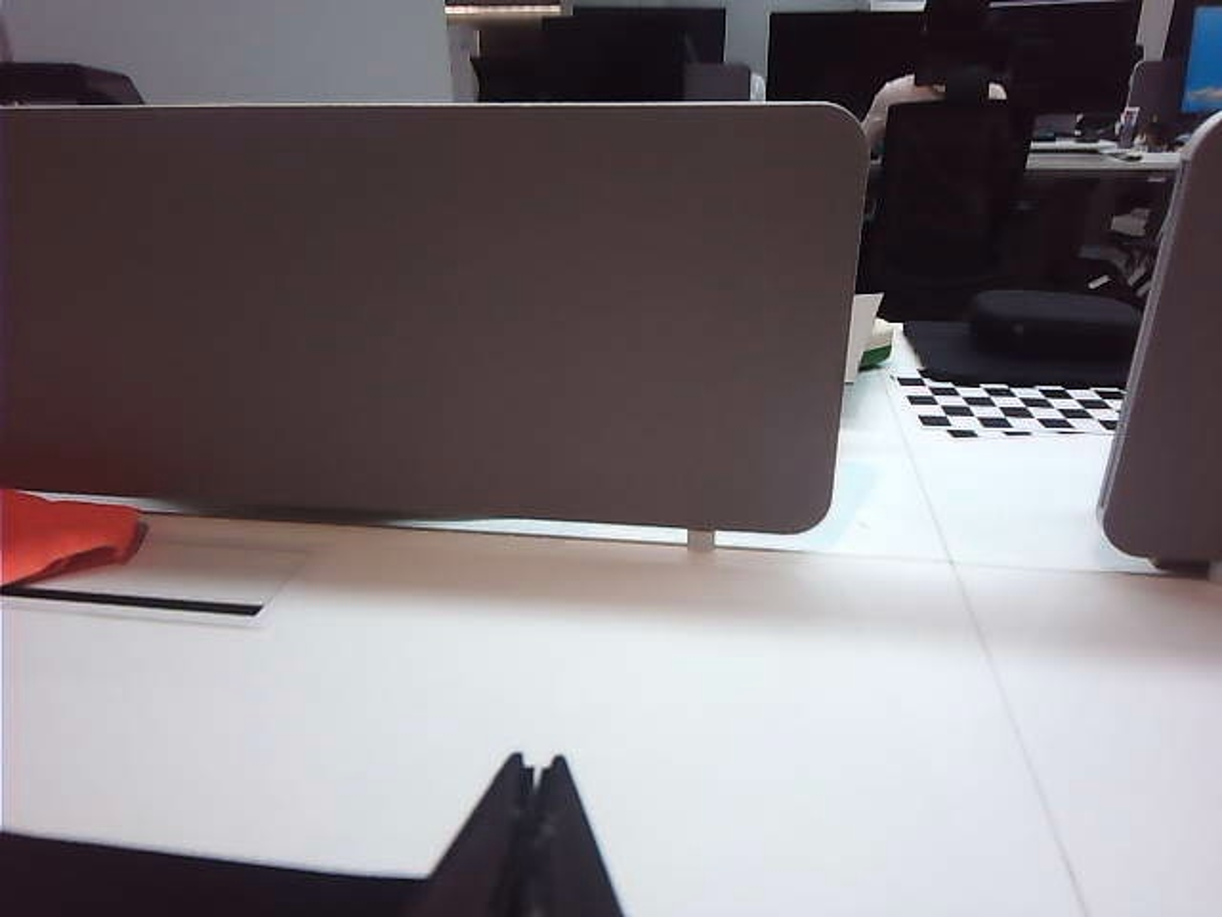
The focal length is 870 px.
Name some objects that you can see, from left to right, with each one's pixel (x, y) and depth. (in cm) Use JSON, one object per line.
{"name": "orange cloth", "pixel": [39, 537], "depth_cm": 71.3}
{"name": "black computer monitor", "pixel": [583, 58], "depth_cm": 322.2}
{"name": "gray desk divider panel", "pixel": [629, 314], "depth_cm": 63.3}
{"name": "black computer monitor", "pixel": [842, 58], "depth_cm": 386.6}
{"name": "black office chair", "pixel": [951, 172], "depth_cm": 302.1}
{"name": "black and white checkerboard", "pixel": [953, 409], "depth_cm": 101.0}
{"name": "black computer monitor", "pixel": [1066, 56], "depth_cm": 354.6}
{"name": "gray desk divider panel", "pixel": [1161, 497], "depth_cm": 64.2}

